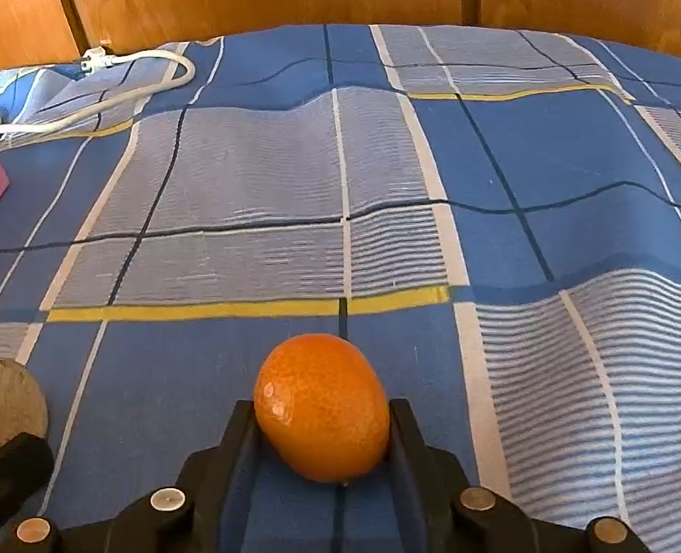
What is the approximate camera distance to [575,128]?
220 mm

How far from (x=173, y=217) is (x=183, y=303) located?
56mm

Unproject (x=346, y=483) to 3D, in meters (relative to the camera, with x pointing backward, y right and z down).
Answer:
(-0.112, 0.002, 0.055)

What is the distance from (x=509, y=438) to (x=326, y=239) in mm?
103

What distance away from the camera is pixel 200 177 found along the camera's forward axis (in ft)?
0.72

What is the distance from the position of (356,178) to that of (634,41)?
0.41 metres

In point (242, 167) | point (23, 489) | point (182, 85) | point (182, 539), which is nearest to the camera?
point (182, 539)

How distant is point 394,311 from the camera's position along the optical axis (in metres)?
0.15

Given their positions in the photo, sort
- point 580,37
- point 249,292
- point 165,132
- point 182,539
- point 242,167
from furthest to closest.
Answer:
point 580,37
point 165,132
point 242,167
point 249,292
point 182,539

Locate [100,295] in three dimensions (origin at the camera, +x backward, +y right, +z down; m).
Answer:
(-0.171, -0.099, 0.007)

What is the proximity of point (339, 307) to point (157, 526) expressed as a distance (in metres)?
0.10

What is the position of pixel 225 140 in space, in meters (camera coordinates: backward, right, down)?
(-0.239, -0.063, -0.076)

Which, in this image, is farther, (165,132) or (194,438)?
(165,132)

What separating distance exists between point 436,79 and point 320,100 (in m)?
0.08

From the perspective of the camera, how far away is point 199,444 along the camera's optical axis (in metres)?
0.12

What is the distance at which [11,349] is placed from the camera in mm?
153

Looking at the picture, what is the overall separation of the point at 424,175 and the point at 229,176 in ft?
0.31

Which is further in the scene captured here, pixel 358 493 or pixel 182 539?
pixel 358 493

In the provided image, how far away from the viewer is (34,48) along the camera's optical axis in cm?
36.1

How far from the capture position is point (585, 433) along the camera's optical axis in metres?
0.11

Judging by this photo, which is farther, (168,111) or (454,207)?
(168,111)

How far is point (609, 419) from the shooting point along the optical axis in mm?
108

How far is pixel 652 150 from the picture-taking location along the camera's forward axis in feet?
0.68
